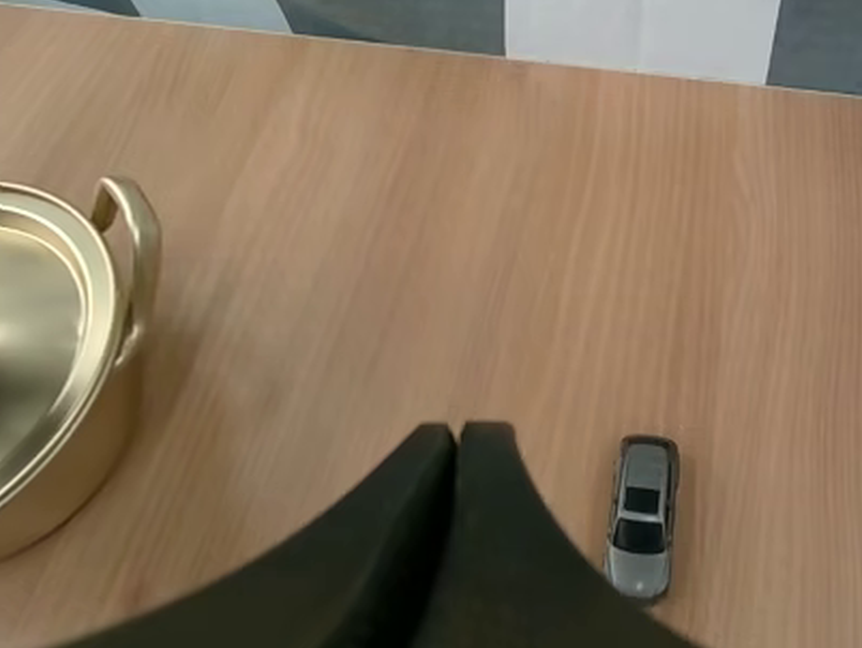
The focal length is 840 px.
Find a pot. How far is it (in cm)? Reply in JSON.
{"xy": [16, 415], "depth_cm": 31.1}
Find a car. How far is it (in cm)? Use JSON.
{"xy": [642, 516], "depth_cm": 33.0}
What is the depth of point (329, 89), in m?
0.495
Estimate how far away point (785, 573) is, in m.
0.336
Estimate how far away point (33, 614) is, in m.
0.333
